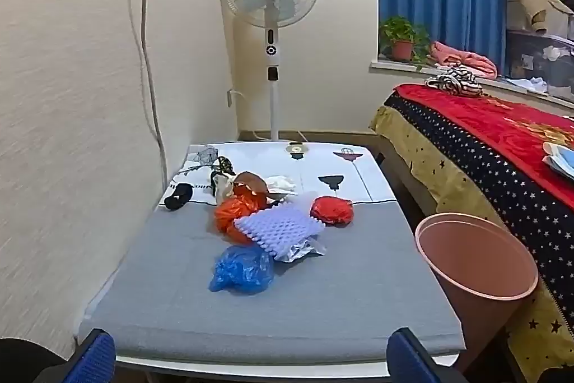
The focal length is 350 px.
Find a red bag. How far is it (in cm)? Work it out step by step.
Location: (332, 209)
Endpoints: (310, 208), (353, 214)
Apparent size = sqrt((353 - 310)**2 + (214 - 208)**2) = 43 px
Actual size ~ 7.6 cm
Depth = focal length * actual size / apparent size = 350 * 7.6 / 43 = 61.9 cm
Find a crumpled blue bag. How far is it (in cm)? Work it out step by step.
Location: (242, 270)
Endpoints: (214, 269), (274, 269)
Apparent size = 274 - 214 = 60 px
Actual size ~ 8.2 cm
Depth = focal length * actual size / apparent size = 350 * 8.2 / 60 = 47.8 cm
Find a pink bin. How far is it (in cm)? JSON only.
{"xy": [476, 272], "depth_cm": 60.9}
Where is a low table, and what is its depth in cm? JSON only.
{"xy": [308, 317], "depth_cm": 40.4}
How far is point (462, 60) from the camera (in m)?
1.607
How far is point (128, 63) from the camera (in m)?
0.500
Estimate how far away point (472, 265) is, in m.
0.615
